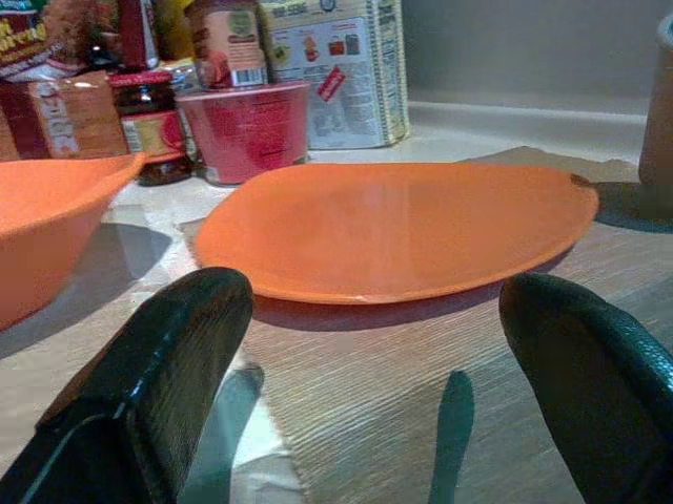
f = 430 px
Would the spot at pixel (244, 442) be more than 7 cm from the camera in this shot? Yes or no?

yes

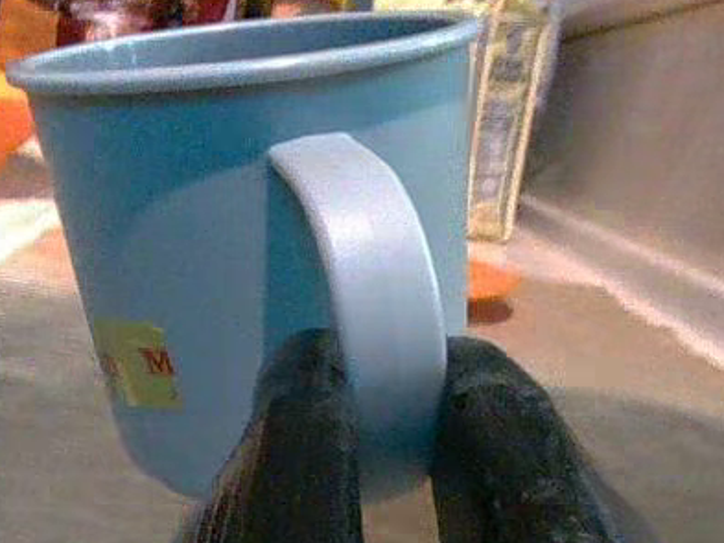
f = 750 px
Would the spot at pixel (496, 186) be more than 100 cm from the camera in this shot? Yes or no?

no

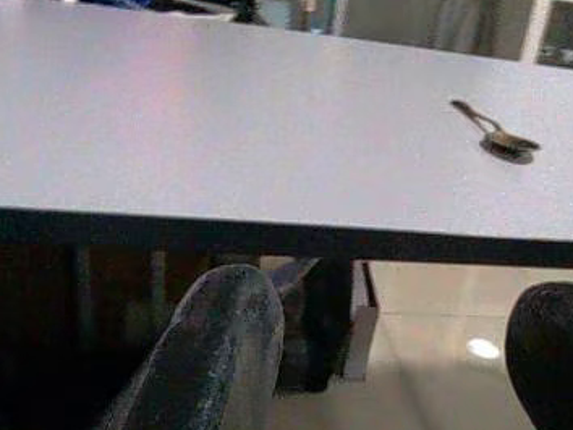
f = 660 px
Would the spot at pixel (216, 278) be more than 7 cm from the camera in this shot? Yes or no?

yes

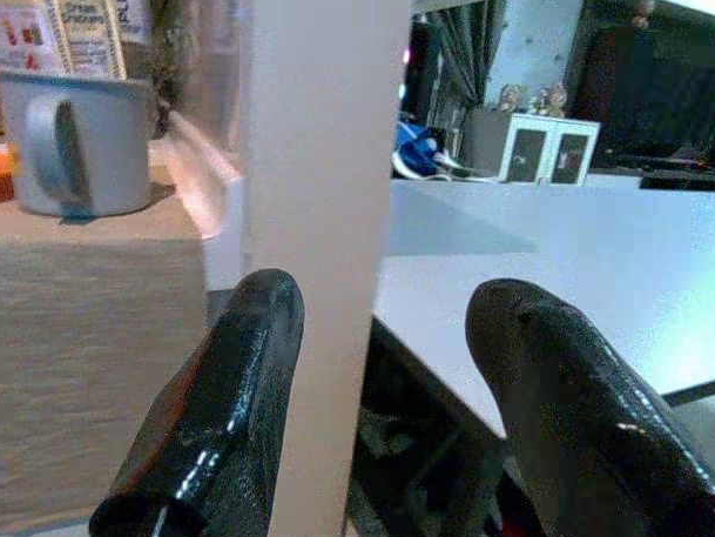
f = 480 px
Would the spot at pixel (346, 61) be more than 20 cm from the camera in this shot? Yes or no?

yes

